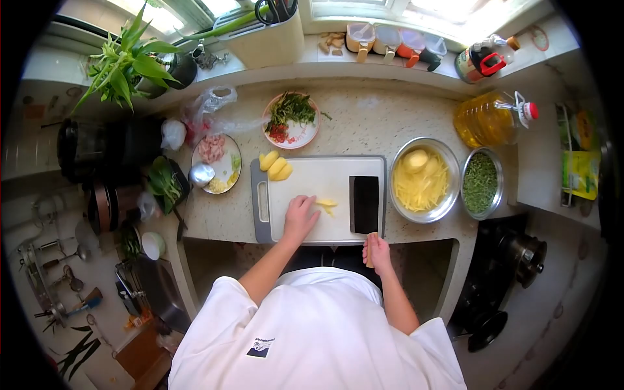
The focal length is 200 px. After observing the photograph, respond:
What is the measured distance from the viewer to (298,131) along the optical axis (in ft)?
2.01

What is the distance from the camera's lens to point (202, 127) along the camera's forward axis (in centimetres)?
54.2

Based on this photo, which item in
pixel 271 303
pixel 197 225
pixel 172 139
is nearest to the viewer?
pixel 271 303

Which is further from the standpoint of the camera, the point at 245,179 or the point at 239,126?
the point at 245,179

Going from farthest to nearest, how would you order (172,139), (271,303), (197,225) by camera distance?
(197,225) → (172,139) → (271,303)

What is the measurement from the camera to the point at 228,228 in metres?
0.69

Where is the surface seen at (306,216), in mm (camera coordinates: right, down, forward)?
(0, 74, 581)

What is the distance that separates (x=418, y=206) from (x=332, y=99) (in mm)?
436

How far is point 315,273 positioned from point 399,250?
3.764 feet

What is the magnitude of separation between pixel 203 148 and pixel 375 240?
63.0cm

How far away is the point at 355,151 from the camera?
23.96 inches

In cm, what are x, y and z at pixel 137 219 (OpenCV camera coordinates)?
(-83.9, 14.5, 73.1)

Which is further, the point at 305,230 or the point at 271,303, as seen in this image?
the point at 305,230

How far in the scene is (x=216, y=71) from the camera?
0.47 metres

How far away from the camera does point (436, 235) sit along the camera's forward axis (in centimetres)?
61.1

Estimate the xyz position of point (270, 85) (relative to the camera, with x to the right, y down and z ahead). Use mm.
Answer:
(-112, -333, 565)

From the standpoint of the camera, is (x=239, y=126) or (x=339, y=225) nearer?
(x=239, y=126)

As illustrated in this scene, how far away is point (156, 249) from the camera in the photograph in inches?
26.01

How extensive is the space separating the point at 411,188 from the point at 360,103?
12.36 inches

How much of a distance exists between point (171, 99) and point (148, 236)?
586mm

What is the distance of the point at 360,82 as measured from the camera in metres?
0.55

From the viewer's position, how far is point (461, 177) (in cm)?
49.3

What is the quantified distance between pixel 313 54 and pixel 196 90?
407 millimetres
